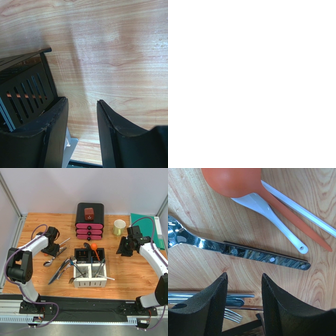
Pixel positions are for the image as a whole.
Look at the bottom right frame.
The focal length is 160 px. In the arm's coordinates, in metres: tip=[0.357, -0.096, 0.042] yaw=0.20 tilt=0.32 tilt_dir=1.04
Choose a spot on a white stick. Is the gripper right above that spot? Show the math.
White stick: at (320, 222)
Where the gripper would land: (237, 255)
Error right in the image ≈ 0.088 m
Error up in the image ≈ 0.035 m
Image right, in the arm's axes = (cos(yaw), sin(yaw)) = (cos(0.20), sin(0.20)) = (0.980, 0.199)
Image up, in the arm's axes = (-sin(yaw), cos(yaw)) = (-0.199, 0.980)
Move = error right × image right + error up × image up = 0.088 × (0.980, 0.199) + 0.035 × (-0.199, 0.980) = (0.079, 0.052) m
New position = tip + move = (0.357, -0.096) + (0.079, 0.052) = (0.436, -0.044) m
Length of the move = √(0.079² + 0.052²) = 0.095 m
Lined up (within 0.02 m)? 0.095 ≥ 0.02, so no
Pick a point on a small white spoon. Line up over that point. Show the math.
Small white spoon: at (269, 218)
Where the gripper would land: (237, 255)
Error right in the image ≈ 0.030 m
Error up in the image ≈ 0.044 m
Image right, in the arm's axes = (cos(yaw), sin(yaw)) = (cos(0.20), sin(0.20)) = (0.980, 0.199)
Image up, in the arm's axes = (-sin(yaw), cos(yaw)) = (-0.199, 0.980)
Move = error right × image right + error up × image up = 0.030 × (0.980, 0.199) + 0.044 × (-0.199, 0.980) = (0.021, 0.049) m
New position = tip + move = (0.357, -0.096) + (0.021, 0.049) = (0.378, -0.047) m
Length of the move = √(0.021² + 0.049²) = 0.053 m
Lined up before moving (within 0.02 m)? 0.053 ≥ 0.02, so no
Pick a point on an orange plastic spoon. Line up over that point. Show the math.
Orange plastic spoon: at (233, 180)
Where the gripper would land: (237, 255)
Error right in the image ≈ -0.003 m
Error up in the image ≈ 0.079 m
Image right, in the arm's axes = (cos(yaw), sin(yaw)) = (cos(0.20), sin(0.20)) = (0.980, 0.199)
Image up, in the arm's axes = (-sin(yaw), cos(yaw)) = (-0.199, 0.980)
Move = error right × image right + error up × image up = -0.003 × (0.980, 0.199) + 0.079 × (-0.199, 0.980) = (-0.019, 0.077) m
New position = tip + move = (0.357, -0.096) + (-0.019, 0.077) = (0.338, -0.019) m
Length of the move = √((-0.019)² + 0.077²) = 0.079 m
Lined up before moving (within 0.02 m)? 0.079 ≥ 0.02, so no
